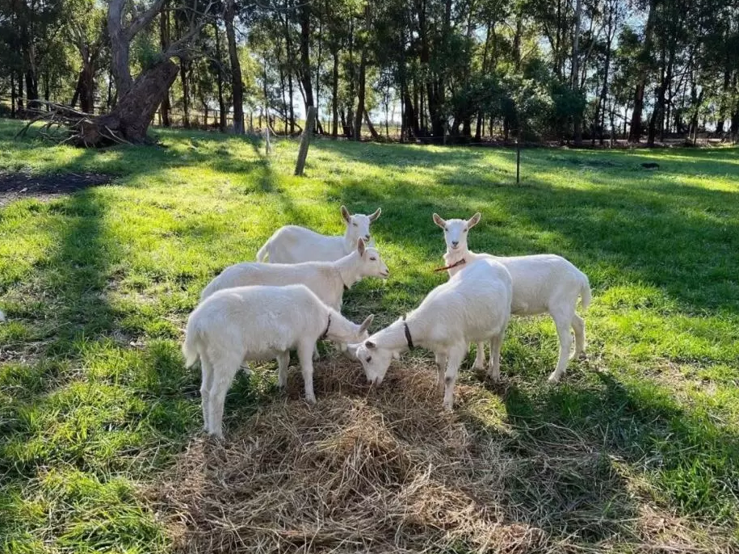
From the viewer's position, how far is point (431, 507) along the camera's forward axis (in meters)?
3.19

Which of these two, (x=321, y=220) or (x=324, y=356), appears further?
(x=321, y=220)

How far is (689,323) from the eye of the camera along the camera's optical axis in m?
5.60

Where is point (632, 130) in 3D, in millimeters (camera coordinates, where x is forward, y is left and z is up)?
(39926, -17630, 9810)

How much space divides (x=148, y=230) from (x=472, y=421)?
237 inches

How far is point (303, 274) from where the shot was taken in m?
5.28

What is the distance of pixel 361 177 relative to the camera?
543 inches

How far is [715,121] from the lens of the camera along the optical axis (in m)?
41.4

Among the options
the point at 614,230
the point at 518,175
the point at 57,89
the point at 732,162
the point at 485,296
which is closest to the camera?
the point at 485,296

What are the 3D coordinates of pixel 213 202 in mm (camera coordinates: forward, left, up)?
(10462, 2681, 1286)

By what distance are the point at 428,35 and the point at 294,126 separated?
11650mm

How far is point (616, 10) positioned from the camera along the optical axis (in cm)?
3840

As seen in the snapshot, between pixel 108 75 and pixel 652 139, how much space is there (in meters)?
36.9

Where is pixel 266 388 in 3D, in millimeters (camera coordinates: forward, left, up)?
(4598, 784, -844)

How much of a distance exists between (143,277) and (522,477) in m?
4.81

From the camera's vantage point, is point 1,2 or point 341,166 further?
point 1,2

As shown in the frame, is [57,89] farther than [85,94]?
Yes

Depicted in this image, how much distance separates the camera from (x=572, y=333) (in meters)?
5.18

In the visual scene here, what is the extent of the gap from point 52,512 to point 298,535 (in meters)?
1.34

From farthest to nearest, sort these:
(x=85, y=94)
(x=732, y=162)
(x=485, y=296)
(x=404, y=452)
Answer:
(x=85, y=94) > (x=732, y=162) > (x=485, y=296) > (x=404, y=452)

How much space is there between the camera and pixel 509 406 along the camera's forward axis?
4.28 metres

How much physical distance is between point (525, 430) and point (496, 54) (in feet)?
138

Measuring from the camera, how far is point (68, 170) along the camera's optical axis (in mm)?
12423
